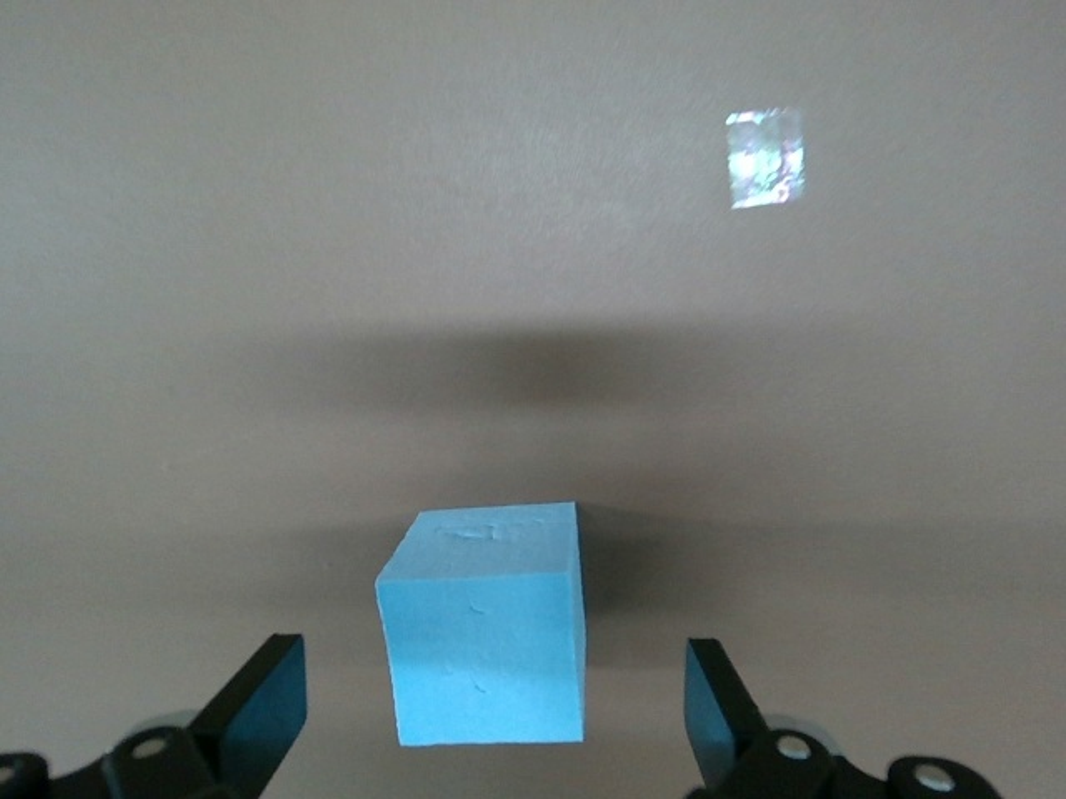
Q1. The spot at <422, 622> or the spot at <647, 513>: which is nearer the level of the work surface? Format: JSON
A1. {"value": "spot at <647, 513>"}

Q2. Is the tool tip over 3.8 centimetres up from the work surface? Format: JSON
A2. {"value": true}

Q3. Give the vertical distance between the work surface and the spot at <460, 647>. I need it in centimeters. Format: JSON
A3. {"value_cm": 7.0}

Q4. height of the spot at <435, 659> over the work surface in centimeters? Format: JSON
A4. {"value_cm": 7.0}

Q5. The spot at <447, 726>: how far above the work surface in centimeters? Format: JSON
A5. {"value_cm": 7.0}

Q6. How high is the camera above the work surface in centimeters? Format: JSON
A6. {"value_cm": 23.7}

